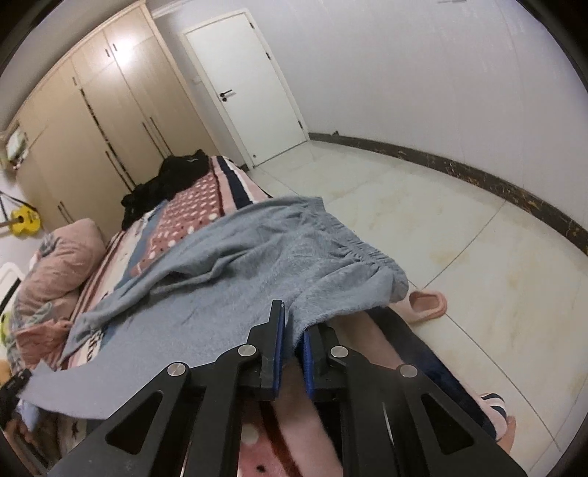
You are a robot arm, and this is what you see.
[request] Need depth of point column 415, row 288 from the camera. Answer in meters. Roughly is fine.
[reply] Around 0.71 meters
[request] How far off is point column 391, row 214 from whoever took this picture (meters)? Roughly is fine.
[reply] Around 1.05 meters
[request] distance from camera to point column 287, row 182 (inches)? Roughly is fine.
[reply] Around 73 inches
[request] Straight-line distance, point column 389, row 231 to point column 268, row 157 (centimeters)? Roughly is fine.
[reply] Around 208 centimeters
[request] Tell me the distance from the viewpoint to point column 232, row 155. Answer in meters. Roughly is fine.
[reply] Around 2.44 meters
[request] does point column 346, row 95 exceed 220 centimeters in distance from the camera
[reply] No
